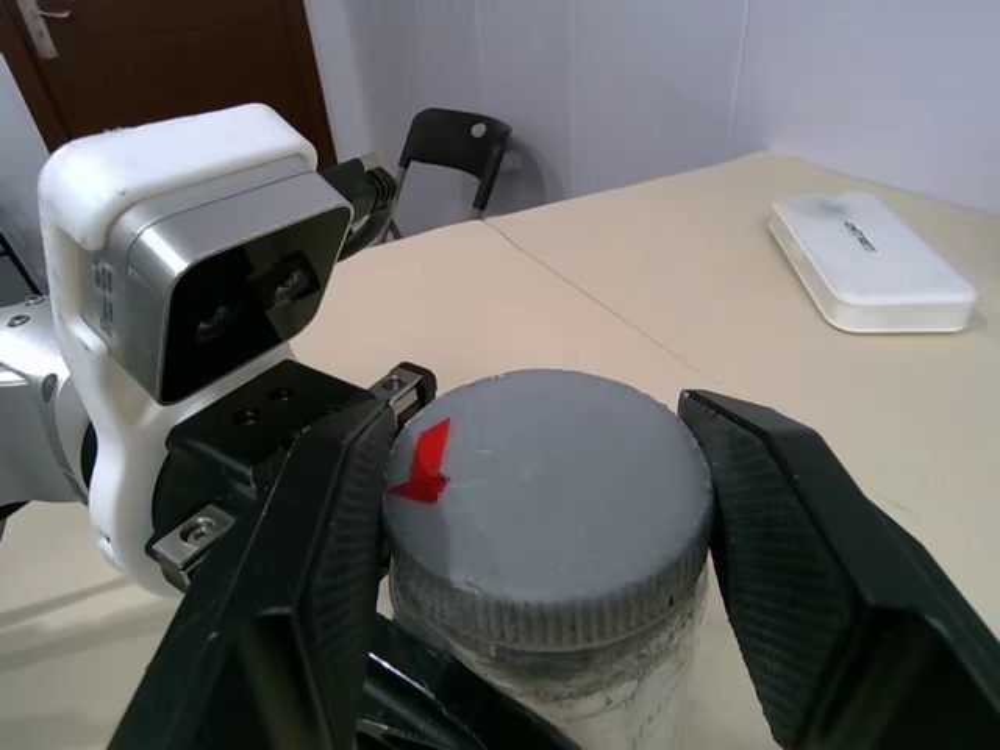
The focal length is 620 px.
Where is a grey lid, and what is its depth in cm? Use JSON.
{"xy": [546, 483], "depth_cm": 8.7}
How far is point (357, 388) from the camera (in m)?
0.146
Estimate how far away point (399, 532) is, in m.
0.085
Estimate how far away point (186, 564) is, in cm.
12.0
